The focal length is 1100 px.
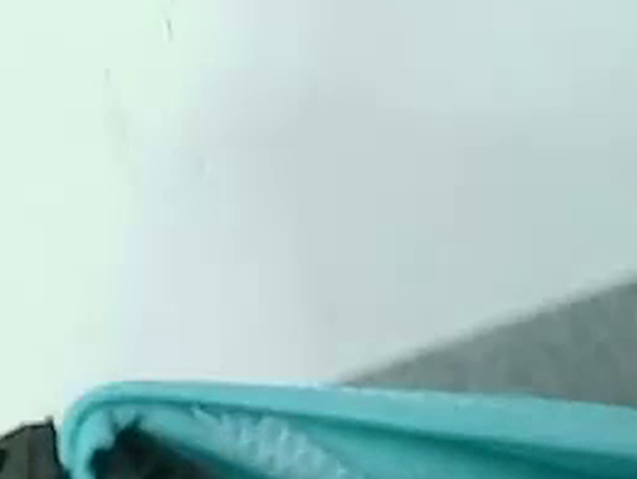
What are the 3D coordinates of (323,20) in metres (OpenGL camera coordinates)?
(0.001, 0.071, -0.365)

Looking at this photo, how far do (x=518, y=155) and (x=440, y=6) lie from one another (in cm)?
7.5

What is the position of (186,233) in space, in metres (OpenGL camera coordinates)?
(-0.048, 0.002, -0.400)

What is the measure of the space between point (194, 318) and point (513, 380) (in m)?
0.13

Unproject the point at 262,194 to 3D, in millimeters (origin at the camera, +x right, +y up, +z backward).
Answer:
(-20, 16, -401)

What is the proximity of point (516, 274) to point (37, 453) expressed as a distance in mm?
360

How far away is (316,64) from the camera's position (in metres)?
0.38

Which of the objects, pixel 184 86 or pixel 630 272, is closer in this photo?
pixel 184 86

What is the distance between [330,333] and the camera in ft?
1.48

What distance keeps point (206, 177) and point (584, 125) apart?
0.14 meters

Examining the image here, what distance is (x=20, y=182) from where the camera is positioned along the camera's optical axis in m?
0.37

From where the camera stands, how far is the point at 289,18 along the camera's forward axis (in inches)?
14.22

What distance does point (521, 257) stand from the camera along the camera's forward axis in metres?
0.46

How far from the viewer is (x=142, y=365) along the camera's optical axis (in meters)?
0.43

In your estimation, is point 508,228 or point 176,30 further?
point 508,228

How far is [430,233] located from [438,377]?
0.206ft

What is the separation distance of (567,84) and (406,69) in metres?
0.06

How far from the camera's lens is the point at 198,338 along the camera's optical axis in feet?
1.42

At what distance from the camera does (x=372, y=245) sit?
1.415 feet

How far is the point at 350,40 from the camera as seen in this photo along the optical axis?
0.37 m
